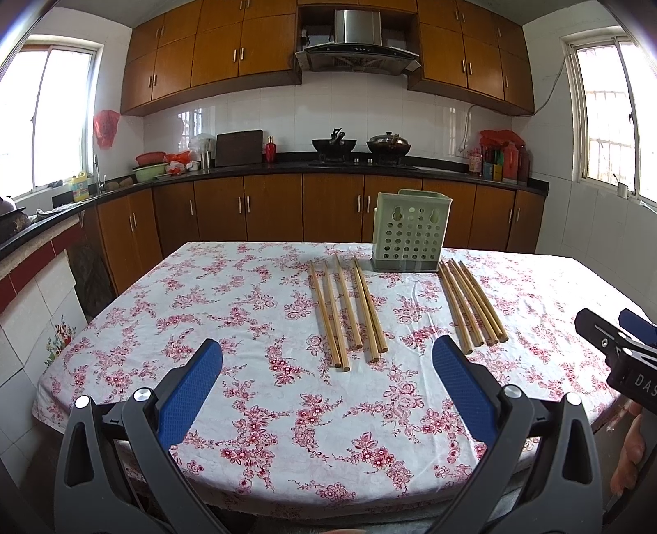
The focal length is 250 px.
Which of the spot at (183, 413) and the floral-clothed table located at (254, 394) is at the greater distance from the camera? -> That's the floral-clothed table located at (254, 394).
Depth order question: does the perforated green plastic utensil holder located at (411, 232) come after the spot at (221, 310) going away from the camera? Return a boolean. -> true
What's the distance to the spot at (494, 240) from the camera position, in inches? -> 63 inches.
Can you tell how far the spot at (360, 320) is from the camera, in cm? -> Looks like 32 centimetres.
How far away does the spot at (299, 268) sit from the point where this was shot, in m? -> Somewhere near 0.46 metres.
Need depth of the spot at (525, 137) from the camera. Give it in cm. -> 154 centimetres.
